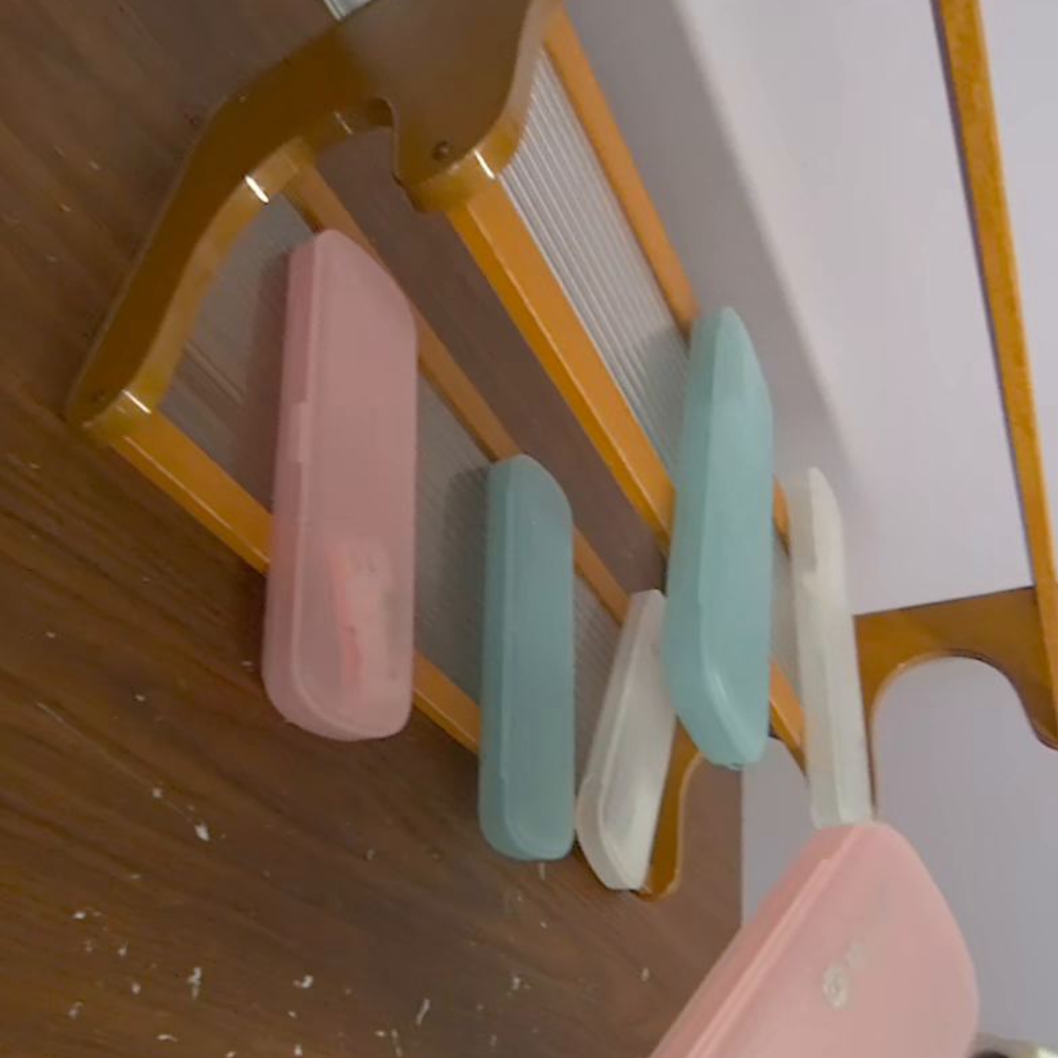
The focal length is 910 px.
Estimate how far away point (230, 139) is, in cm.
37.4
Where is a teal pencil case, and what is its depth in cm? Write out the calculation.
Pixel: (529, 650)
Edge pixels: (526, 457), (526, 860)
Span in the image = 860 - 457 = 403 px
True span ~ 21.7 cm
Distance = focal length * true span / span in the image = 910 * 21.7 / 403 = 49.0 cm
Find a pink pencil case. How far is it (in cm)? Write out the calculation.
Pixel: (339, 595)
Edge pixels: (336, 738), (344, 237)
Span in the image = sqrt((344 - 336)**2 + (738 - 237)**2) = 501 px
True span ~ 22.0 cm
Distance = focal length * true span / span in the image = 910 * 22.0 / 501 = 40.0 cm
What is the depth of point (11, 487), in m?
0.301
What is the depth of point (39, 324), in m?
0.322
